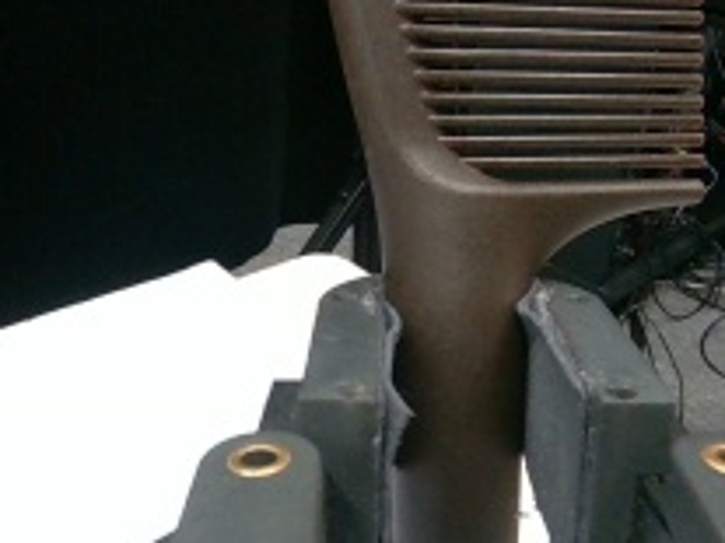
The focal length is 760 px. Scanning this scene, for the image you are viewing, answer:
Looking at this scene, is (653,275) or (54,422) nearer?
(54,422)

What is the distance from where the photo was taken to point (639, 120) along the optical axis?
95 mm

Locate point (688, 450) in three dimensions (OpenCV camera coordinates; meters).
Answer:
(0.030, 0.017, 0.069)

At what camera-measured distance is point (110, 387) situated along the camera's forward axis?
39.9cm

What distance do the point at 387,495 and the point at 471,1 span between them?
0.06 meters

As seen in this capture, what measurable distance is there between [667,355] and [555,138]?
5.230 ft

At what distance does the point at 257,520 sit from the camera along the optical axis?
2.42 inches

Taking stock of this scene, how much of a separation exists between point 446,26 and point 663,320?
67.51 inches

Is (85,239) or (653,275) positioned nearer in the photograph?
(85,239)

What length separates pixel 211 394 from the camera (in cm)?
39.8

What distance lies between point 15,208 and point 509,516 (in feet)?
2.25

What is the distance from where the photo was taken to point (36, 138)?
688 millimetres

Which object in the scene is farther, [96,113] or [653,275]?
[653,275]

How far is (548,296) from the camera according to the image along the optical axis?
97 mm

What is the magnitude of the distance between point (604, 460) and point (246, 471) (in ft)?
0.11

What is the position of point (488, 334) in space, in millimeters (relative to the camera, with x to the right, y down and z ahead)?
(16, 8, 95)

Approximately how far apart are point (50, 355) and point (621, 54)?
0.39 m

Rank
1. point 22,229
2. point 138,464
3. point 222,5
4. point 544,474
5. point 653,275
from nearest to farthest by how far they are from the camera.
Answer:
point 544,474 → point 138,464 → point 22,229 → point 222,5 → point 653,275

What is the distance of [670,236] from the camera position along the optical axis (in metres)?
1.81

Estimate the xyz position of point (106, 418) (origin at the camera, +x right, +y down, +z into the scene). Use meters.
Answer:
(-0.126, 0.073, 0.380)

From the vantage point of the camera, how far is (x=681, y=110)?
9.6 centimetres

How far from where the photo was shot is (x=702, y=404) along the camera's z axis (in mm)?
1421

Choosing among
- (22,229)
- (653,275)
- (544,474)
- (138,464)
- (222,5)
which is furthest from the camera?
(653,275)
